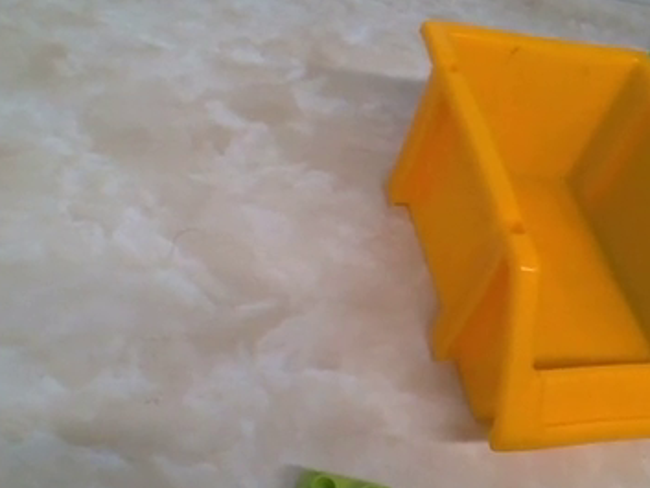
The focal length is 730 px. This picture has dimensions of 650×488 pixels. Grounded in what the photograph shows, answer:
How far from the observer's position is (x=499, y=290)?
24.6cm

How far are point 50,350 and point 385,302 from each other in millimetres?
136

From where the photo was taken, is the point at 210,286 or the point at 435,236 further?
the point at 435,236

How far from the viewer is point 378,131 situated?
39.5cm

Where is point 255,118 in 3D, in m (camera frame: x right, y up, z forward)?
(-0.036, 0.063, 0.379)

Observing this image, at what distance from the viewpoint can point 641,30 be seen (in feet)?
1.822

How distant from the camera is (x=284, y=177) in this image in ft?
1.156

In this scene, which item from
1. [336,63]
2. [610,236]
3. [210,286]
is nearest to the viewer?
[210,286]

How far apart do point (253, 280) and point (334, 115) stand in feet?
0.420

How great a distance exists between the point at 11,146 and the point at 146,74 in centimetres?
8.5

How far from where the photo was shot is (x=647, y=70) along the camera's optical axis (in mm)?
339

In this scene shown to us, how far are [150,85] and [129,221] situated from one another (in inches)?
3.80

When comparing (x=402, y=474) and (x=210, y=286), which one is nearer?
(x=402, y=474)

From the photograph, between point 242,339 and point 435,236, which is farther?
point 435,236

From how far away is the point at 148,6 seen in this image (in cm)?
42.6

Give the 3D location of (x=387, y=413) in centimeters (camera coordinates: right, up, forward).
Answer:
(2.4, -6.5, 27.4)

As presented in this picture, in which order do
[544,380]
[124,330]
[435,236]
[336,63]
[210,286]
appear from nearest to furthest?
[544,380] → [124,330] → [210,286] → [435,236] → [336,63]

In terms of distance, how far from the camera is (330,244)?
329 mm

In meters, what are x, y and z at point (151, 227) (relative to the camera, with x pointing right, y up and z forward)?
(-0.074, 0.007, 0.313)

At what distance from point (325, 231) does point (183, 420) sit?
117 millimetres

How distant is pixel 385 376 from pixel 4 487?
14.2cm

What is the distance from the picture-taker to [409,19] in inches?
19.07

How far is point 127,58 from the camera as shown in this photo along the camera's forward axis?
15.33 inches
